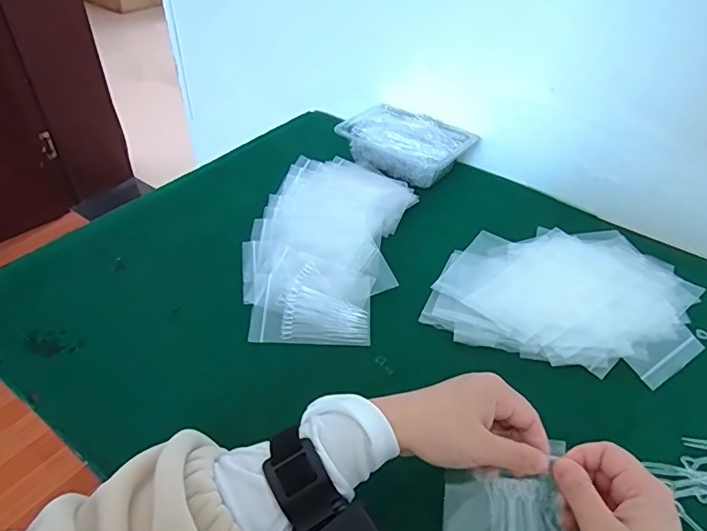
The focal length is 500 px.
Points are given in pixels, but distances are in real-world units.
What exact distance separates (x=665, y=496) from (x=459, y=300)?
26.7cm

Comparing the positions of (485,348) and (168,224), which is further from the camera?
(168,224)

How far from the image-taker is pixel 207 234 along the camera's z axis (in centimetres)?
69.4

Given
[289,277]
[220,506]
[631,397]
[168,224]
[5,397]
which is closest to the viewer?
[220,506]

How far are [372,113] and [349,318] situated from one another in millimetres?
374

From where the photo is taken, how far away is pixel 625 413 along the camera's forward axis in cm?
45.4

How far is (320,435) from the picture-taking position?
1.097ft

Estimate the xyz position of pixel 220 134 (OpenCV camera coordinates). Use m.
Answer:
(-0.330, -0.324, 1.249)

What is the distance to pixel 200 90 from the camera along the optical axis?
113.2 centimetres

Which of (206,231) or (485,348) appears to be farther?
(206,231)

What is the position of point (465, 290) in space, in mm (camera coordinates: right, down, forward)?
(123, 27, 551)

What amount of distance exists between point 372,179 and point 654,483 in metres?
0.446

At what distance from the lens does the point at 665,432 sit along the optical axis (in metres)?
0.438

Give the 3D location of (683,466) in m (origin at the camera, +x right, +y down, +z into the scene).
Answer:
(0.271, 0.166, 0.414)

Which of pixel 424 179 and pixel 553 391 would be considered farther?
pixel 424 179

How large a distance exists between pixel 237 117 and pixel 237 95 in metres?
0.058

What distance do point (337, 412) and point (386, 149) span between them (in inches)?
17.24

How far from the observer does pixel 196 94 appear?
113.6 cm

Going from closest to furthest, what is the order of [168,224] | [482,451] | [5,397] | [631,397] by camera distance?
[482,451] < [631,397] < [168,224] < [5,397]

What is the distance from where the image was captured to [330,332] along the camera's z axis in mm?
506

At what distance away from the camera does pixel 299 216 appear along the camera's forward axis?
599 millimetres

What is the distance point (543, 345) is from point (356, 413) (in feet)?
0.774

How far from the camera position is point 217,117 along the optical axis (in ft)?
3.919
